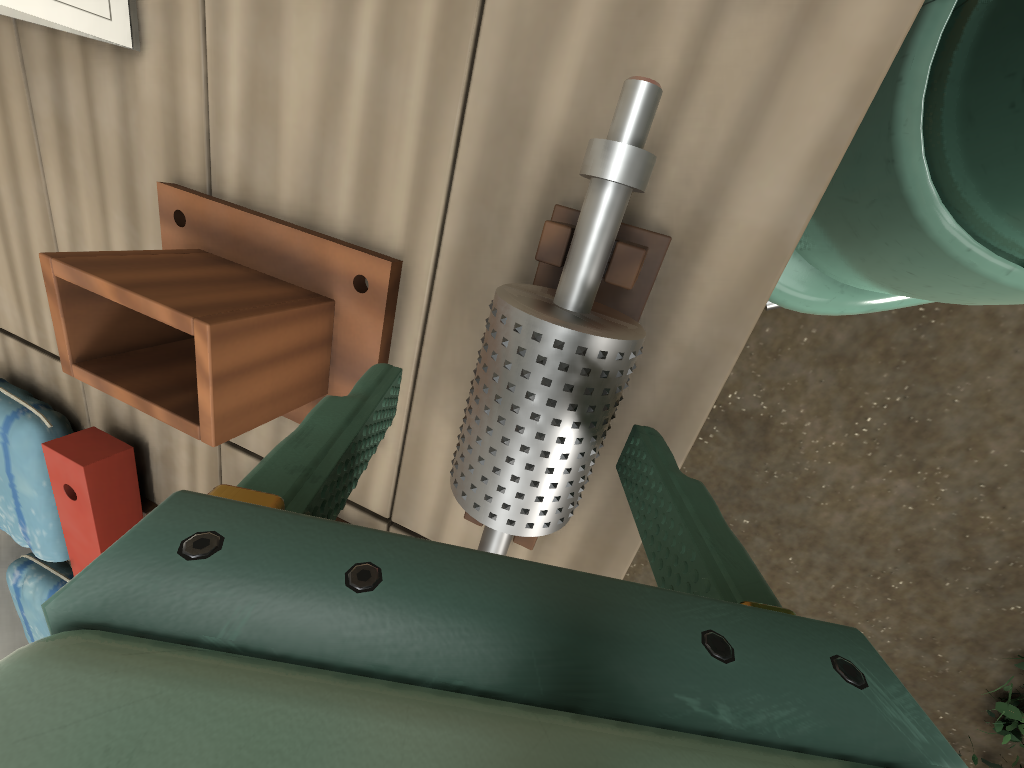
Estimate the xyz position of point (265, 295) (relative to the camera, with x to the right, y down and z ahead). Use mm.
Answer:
(-119, -43, 200)

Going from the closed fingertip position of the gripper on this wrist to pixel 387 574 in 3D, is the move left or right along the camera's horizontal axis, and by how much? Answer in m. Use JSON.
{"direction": "left", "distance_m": 0.018}

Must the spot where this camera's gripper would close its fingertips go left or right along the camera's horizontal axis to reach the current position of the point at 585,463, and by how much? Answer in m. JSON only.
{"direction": "right", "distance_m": 0.027}

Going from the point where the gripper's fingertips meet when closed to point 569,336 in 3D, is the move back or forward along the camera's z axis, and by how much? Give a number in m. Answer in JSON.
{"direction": "back", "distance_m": 0.025}

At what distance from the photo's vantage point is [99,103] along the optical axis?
0.243 m

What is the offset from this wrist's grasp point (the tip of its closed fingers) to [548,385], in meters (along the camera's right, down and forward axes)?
(0.011, -0.013, -0.019)

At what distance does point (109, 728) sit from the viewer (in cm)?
3.5

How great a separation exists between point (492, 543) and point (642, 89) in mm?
180

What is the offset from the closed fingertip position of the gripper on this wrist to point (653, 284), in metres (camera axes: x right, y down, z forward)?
(0.058, -0.054, 0.020)

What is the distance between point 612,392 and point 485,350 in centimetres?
4.7

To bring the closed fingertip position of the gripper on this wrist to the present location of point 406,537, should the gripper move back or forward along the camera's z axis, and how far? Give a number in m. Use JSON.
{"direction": "back", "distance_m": 0.090}

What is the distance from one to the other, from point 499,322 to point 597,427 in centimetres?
5.1

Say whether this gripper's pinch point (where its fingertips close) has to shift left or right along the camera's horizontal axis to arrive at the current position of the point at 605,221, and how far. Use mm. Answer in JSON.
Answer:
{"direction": "right", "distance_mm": 29}

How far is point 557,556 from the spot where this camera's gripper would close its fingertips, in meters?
0.126

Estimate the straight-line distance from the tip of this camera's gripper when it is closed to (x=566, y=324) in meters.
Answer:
0.043

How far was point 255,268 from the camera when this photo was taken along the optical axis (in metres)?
0.231

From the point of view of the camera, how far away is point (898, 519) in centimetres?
87.3

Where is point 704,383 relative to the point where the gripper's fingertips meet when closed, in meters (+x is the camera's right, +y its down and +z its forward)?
(0.084, -0.013, 0.031)

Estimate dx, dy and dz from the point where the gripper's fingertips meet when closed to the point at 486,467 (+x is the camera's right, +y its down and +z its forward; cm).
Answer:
(-1.0, 1.8, 0.1)

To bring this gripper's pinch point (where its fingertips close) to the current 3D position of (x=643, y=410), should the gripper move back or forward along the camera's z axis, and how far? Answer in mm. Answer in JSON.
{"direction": "forward", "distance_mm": 44}
